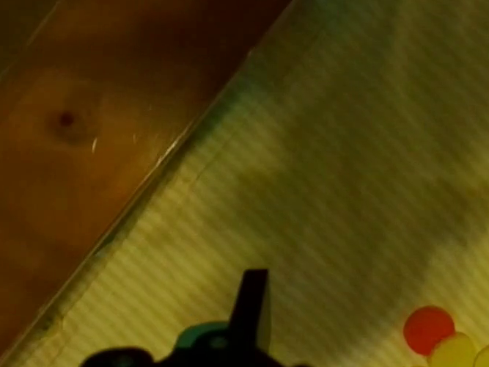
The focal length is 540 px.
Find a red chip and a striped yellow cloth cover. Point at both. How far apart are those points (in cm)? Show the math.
Red chip: at (429, 324), depth ~ 33.0 cm
Striped yellow cloth cover: at (471, 133), depth ~ 30.5 cm
Offset across the image ~ 11.5 cm
Depth offset = 33.0 - 30.5 = 2.5 cm
Distance = sqrt(offset across the image**2 + depth offset**2) = sqrt(11.5**2 + 2.5**2) = 11.8 cm
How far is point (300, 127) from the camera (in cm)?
30.6
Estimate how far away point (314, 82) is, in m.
0.302
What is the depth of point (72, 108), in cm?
19.5
